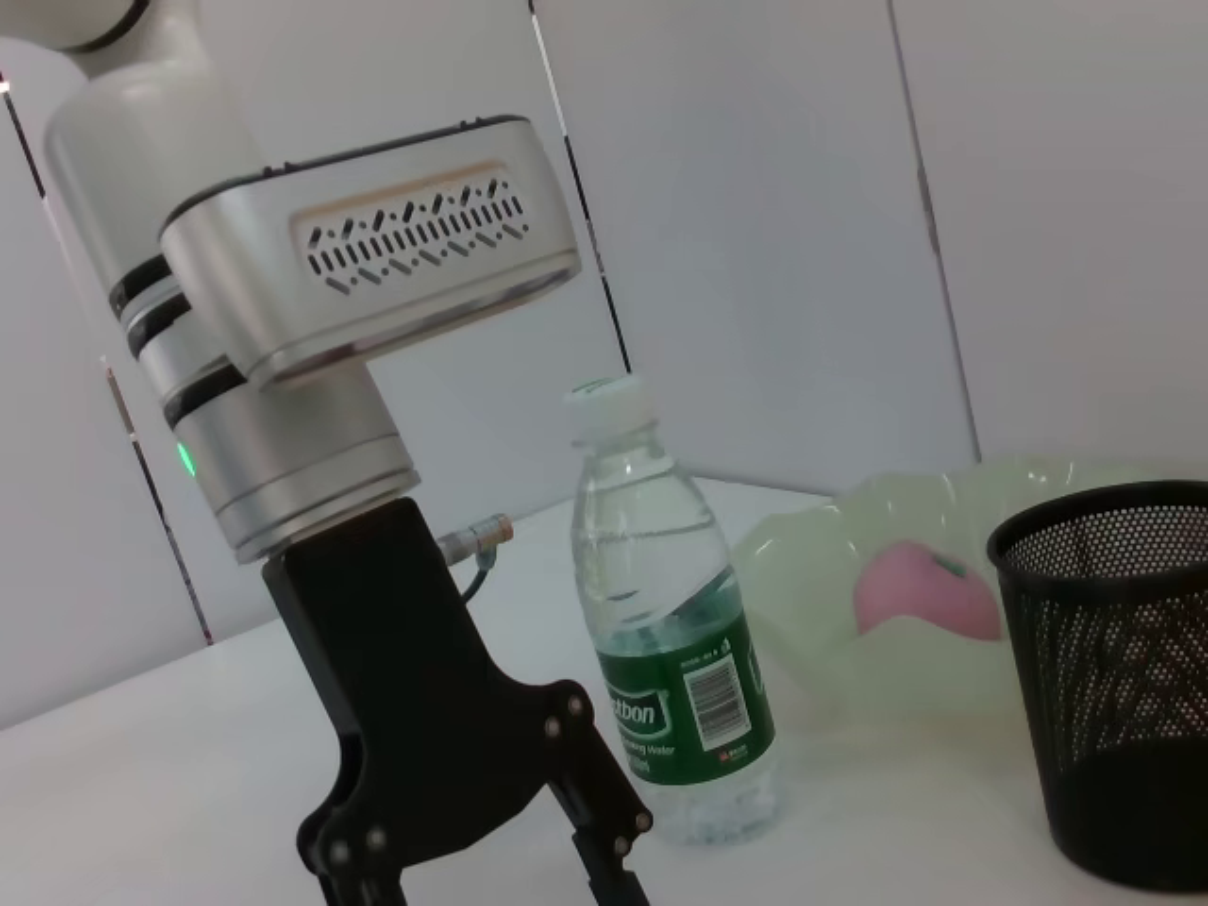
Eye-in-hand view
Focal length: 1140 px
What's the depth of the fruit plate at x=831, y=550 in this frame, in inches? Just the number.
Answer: 24.0
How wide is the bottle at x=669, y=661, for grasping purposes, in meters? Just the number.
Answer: 0.060
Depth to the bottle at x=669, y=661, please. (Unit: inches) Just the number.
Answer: 16.5
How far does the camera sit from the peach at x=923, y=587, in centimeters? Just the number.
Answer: 51.5
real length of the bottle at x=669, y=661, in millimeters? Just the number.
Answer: 181
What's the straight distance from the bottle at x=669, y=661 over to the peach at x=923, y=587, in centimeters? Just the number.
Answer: 15.3
